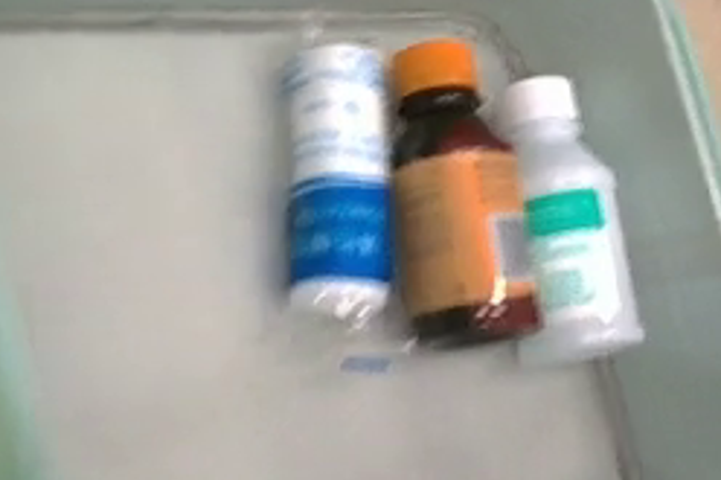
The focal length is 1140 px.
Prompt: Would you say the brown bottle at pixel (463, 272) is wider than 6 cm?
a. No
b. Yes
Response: a

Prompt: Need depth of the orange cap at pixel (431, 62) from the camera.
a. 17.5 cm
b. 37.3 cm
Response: b

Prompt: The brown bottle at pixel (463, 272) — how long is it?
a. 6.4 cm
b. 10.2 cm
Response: b

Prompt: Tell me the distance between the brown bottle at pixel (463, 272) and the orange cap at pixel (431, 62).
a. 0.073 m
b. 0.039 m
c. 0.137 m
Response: a

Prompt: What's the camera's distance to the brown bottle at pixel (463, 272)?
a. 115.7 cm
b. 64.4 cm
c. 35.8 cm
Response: c

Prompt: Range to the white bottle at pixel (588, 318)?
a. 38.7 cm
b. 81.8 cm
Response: a

